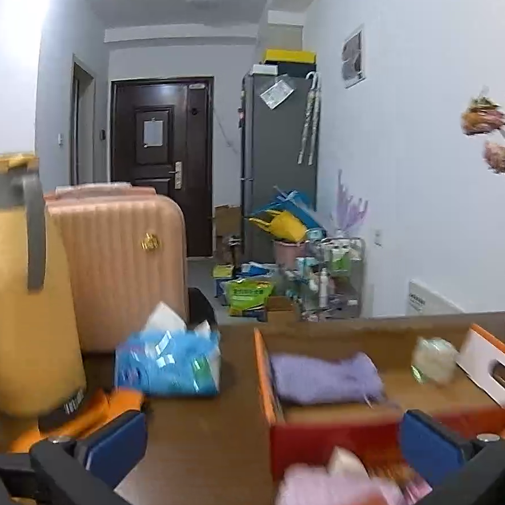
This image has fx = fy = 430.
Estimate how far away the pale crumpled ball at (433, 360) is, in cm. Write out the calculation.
Physical size ≈ 6.0 cm
Opposite edges: (432, 382), (436, 338)
Size in pixels = √((436 - 432)² + (382 - 338)²) = 44 px
Depth = focal length × physical size / size in pixels = 430 × 6.0 / 44 = 58.6 cm
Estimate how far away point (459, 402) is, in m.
0.512
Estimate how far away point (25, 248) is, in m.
0.406
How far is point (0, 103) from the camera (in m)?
2.132
